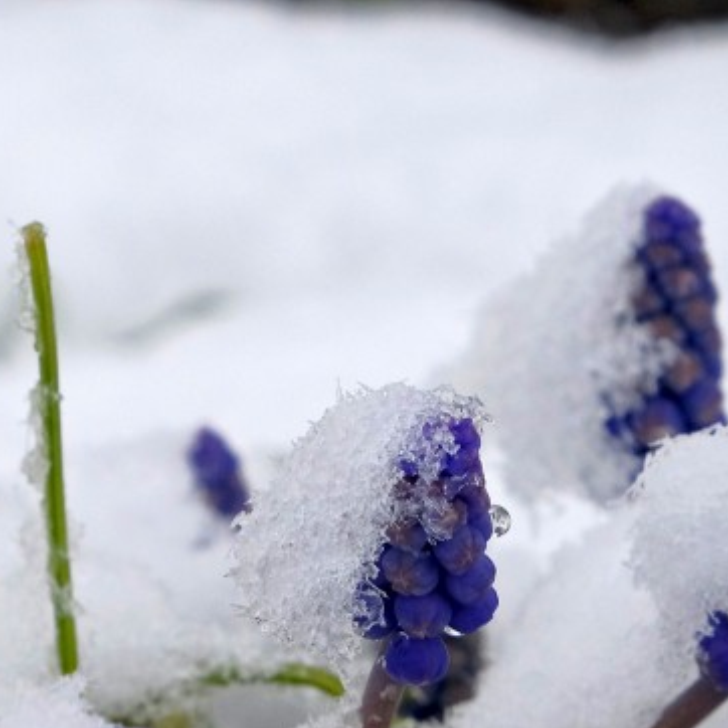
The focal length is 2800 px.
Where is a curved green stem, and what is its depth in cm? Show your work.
Position in the image: (53, 445)
Opposite edges: (33, 224), (69, 670)
Size in pixels = sqrt((69 - 33)^2 + (670 - 224)^2) = 447 px
True size: about 4.5 cm
Distance = focal length * true size / size in pixels = 2800 * 4.5 / 447 = 28.2 cm
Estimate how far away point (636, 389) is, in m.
0.326
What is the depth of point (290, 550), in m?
0.263
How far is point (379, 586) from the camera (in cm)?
26.0
